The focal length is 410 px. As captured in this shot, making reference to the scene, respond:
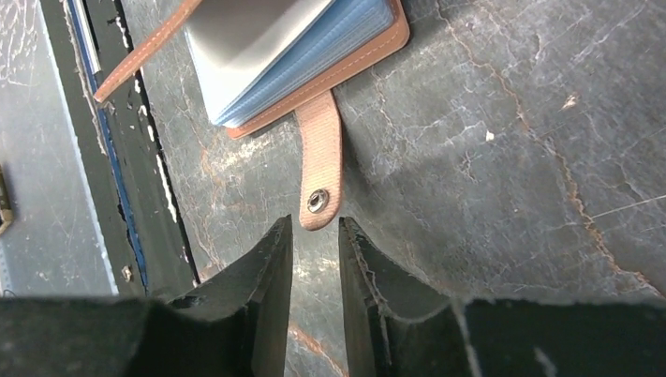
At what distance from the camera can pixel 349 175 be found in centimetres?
16.9

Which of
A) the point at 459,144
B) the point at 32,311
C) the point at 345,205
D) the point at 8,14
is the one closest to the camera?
the point at 32,311

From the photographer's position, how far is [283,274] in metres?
0.10

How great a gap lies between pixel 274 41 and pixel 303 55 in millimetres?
12

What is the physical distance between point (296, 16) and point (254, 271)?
0.09 meters

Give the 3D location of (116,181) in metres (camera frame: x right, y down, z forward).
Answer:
(-0.162, -0.005, 0.296)

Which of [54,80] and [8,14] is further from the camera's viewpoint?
[8,14]

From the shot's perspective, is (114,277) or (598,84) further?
(114,277)

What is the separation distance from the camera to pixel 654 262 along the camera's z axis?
11.1cm

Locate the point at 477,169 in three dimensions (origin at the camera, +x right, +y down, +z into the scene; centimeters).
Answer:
(4.8, -0.6, 13.6)

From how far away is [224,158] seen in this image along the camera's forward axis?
0.22 meters

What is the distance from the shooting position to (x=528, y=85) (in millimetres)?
123

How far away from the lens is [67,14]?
1.012 ft

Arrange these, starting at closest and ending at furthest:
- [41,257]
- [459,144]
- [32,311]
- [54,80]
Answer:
[32,311] → [459,144] → [54,80] → [41,257]

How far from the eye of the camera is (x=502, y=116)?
0.13m

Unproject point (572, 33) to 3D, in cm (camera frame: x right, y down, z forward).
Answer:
(6.7, -4.4, 11.4)

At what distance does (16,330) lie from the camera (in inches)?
1.23

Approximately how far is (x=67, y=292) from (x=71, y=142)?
0.16 metres

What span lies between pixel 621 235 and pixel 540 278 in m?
0.03

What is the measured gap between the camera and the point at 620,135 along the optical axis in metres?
0.11

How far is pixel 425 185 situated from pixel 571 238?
0.05m

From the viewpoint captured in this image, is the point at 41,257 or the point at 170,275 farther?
the point at 41,257

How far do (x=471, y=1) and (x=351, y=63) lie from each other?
0.05m
